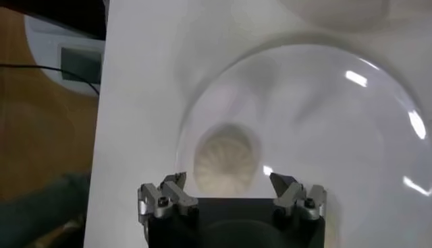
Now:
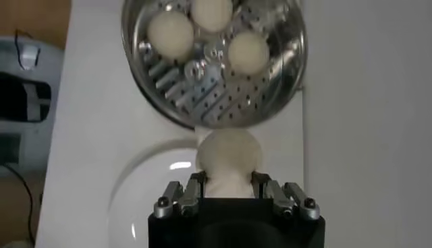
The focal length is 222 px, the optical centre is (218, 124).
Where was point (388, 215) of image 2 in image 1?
out of view
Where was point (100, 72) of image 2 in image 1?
out of view
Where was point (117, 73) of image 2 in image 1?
out of view
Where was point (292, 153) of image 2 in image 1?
out of view
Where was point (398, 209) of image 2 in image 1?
out of view
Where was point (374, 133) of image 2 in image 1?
out of view
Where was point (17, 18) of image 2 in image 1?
out of view
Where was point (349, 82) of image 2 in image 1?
out of view
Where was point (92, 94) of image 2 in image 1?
out of view
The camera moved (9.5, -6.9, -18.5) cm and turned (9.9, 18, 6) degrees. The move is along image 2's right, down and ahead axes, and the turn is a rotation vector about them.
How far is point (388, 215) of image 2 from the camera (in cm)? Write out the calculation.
Match in image 1: out of view, so can't triangulate
Depth by eye ~ 36.5 cm
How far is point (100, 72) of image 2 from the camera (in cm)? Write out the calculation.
Match in image 1: out of view, so can't triangulate
Depth by eye ~ 48.2 cm
